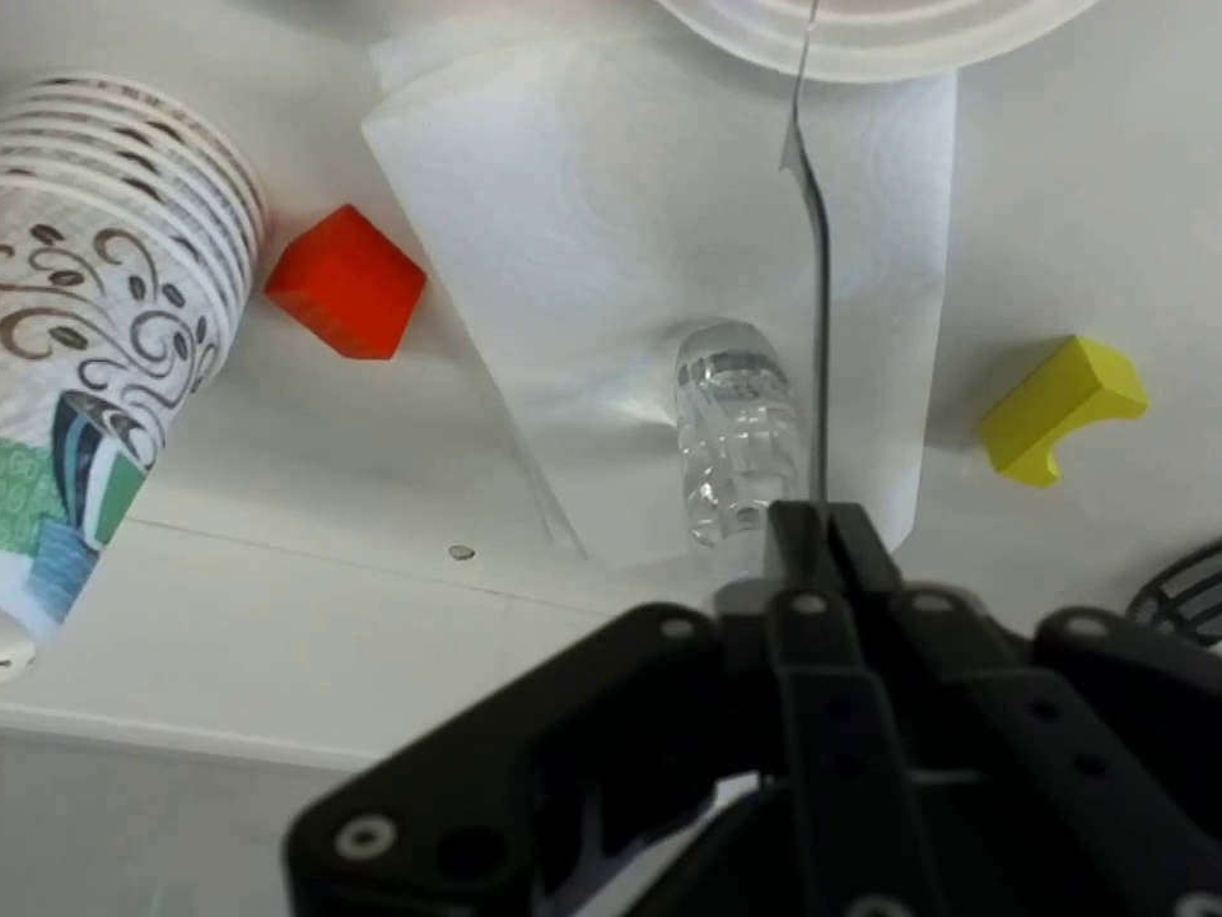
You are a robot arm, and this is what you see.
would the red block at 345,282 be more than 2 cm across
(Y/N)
Y
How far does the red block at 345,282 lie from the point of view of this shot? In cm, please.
The range from the camera to the red block at 345,282 is 32.4 cm.
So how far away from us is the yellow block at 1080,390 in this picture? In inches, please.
The yellow block at 1080,390 appears at a camera distance of 14.8 in.
